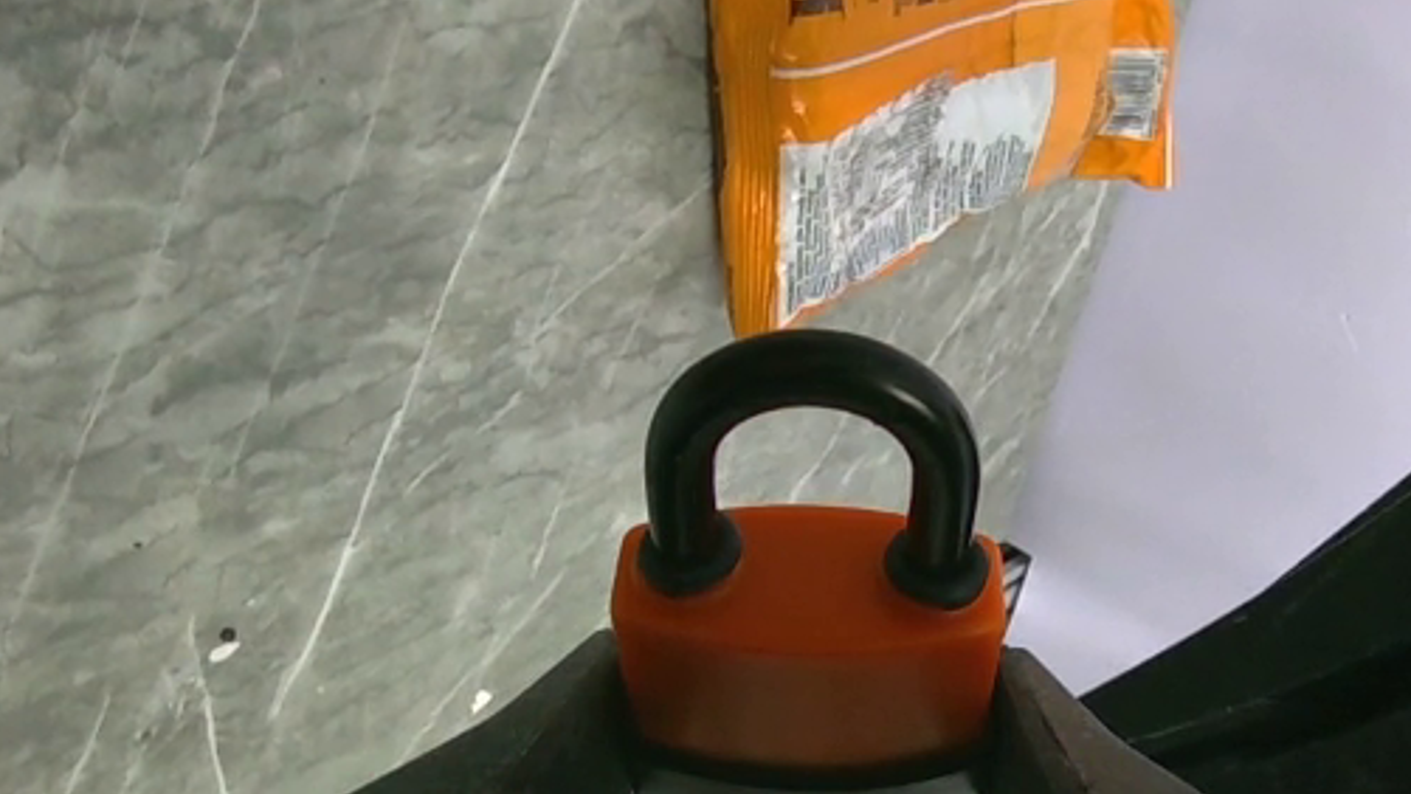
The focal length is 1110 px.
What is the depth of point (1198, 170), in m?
0.653
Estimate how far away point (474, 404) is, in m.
0.327
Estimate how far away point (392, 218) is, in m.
0.277
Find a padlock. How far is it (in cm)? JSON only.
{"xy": [809, 648], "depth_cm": 11.4}
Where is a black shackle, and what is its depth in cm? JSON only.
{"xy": [835, 370], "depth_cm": 10.2}
